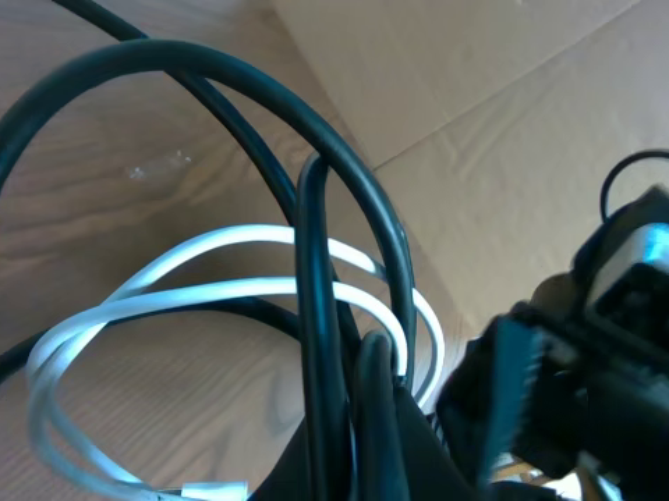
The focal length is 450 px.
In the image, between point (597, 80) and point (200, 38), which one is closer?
point (200, 38)

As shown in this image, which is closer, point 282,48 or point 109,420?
point 109,420

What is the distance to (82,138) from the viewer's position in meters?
0.389

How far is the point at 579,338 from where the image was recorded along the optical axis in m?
0.205

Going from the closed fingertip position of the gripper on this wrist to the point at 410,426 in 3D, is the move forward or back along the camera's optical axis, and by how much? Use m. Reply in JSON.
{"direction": "back", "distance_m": 0.022}

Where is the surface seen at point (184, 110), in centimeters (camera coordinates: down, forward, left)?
(-15.4, 51.1, 16.4)

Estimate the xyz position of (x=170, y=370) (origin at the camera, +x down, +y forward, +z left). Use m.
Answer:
(0.092, 0.354, 0.124)

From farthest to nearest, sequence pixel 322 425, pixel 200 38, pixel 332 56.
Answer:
1. pixel 332 56
2. pixel 200 38
3. pixel 322 425

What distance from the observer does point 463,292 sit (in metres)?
0.914

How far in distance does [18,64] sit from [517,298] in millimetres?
829

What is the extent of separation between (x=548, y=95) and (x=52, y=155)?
2.339 feet

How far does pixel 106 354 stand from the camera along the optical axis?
323 millimetres

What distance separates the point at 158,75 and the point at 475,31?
0.523 metres

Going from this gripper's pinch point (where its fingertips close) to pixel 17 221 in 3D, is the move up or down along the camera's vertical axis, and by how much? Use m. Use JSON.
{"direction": "up", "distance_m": 0.053}

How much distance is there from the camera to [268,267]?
1.652ft

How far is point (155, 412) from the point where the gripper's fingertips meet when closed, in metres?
0.282

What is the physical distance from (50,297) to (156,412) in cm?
10.6

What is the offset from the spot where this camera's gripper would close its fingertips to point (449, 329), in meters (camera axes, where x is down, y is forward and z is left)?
(0.114, 0.740, -0.210)

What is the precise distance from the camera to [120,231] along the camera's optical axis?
0.376m

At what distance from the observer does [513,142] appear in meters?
0.782

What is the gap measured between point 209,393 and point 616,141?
0.732 meters

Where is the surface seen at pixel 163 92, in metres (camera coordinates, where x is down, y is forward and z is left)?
(-0.169, 0.495, 0.181)

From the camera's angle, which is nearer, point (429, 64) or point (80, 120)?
point (80, 120)

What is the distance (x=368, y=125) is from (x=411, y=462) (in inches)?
33.38

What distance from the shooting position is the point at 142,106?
461 millimetres

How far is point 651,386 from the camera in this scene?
0.614ft

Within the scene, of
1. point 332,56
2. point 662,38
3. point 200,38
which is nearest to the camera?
point 200,38
